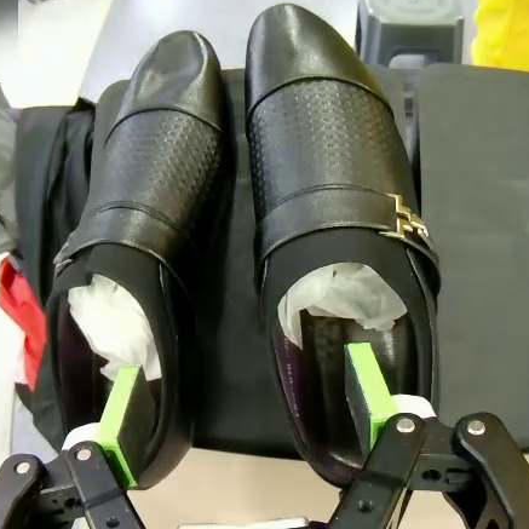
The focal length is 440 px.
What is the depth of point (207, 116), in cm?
25.1
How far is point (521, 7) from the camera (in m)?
0.332
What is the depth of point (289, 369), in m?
0.207
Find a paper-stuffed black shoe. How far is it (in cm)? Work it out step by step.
Position in the image: (334, 190)
Endpoints: (257, 252), (426, 231)
Apparent size = √((426 - 257)² + (252 - 231)²) = 170 px
Physical size ≈ 7.5 cm
Distance = focal length · physical size / apparent size = 440 · 7.5 / 170 = 19.4 cm
